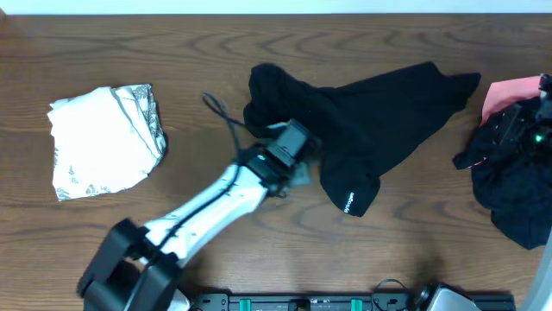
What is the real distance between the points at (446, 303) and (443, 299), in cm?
1.4
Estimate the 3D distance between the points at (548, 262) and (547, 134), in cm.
20.4
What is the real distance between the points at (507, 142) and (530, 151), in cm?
3.8
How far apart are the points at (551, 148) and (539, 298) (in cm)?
21.5
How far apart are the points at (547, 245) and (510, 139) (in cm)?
20.1
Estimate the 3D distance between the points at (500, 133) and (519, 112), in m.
0.039
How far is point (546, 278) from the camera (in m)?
0.415
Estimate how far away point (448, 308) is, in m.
0.625
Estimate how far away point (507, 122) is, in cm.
58.7
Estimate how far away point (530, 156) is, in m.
0.572
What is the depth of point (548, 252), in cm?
43.5
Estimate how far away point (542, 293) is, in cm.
40.9
